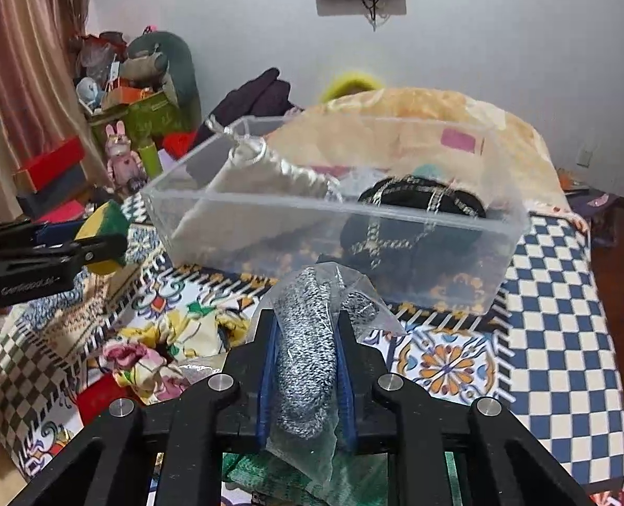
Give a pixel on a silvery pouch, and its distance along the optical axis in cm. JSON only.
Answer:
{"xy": [267, 178], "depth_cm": 22.3}

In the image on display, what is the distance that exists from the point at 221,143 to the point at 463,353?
0.268m

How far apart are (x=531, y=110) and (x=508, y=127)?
34.69 inches

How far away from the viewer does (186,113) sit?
64.04 inches

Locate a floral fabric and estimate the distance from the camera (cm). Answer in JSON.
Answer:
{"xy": [142, 366], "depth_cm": 13.9}

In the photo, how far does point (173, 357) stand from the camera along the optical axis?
0.162 m

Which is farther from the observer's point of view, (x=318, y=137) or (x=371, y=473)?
(x=318, y=137)

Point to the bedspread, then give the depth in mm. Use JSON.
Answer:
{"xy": [561, 314], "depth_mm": 173}

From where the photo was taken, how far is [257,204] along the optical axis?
18.6 cm

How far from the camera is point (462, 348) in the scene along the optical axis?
0.570 ft

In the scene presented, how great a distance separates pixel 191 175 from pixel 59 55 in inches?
74.38

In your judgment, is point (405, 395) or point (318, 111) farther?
point (318, 111)

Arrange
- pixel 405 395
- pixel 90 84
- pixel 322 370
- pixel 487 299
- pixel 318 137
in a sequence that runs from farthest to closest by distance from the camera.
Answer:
pixel 90 84
pixel 318 137
pixel 487 299
pixel 322 370
pixel 405 395

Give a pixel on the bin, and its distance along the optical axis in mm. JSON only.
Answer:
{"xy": [336, 231], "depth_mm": 181}

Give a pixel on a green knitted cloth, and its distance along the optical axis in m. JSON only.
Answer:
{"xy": [358, 497], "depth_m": 0.094}

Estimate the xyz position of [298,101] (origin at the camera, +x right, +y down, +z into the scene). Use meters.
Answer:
(-0.066, -0.779, 1.542)

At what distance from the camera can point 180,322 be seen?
178 mm

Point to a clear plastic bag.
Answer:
[306, 362]

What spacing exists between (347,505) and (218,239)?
184mm

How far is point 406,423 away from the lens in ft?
0.203

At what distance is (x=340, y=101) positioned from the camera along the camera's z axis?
80.8 cm

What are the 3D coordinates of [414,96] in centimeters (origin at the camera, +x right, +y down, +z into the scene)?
(26.0, -39.1, 71.9)

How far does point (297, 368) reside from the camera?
100 millimetres
